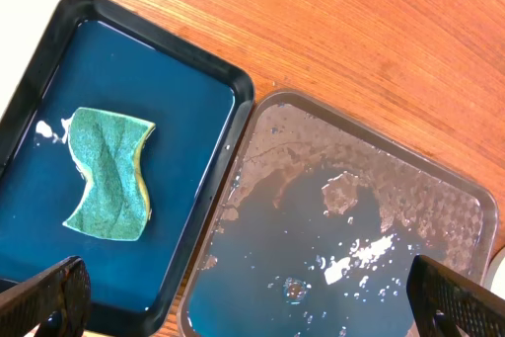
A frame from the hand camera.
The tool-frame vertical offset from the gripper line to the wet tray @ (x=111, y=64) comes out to 0.019 metres up.
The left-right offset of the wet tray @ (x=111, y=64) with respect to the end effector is 0.133 metres left.
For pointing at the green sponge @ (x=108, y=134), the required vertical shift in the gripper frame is down.
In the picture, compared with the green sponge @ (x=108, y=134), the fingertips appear lower.
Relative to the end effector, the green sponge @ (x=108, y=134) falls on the left.
